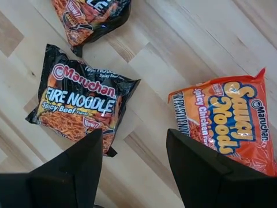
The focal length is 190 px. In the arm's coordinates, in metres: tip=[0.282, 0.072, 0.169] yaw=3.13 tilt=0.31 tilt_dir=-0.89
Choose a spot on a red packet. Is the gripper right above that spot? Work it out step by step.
Red packet: at (234, 127)
Where the gripper would land: (149, 103)
Error right in the image: about 0.103 m
Error up in the image: about -0.021 m
Image right, in the arm's axes = (cos(yaw), sin(yaw)) = (cos(3.13), sin(3.13)) = (-1.000, 0.012)
Image up, in the arm's axes = (-sin(yaw), cos(yaw)) = (-0.012, -1.000)
Move = error right * image right + error up * image up = 0.103 * (-1.000, 0.012) + (-0.021) * (-0.012, -1.000) = (-0.103, 0.022) m
Target = tip + move = (0.282, 0.072) + (-0.103, 0.022) = (0.179, 0.094) m
Length of the move = sqrt((-0.103)^2 + 0.022^2) = 0.105 m
Lined up (within 0.02 m)? 0.105 >= 0.02, so no
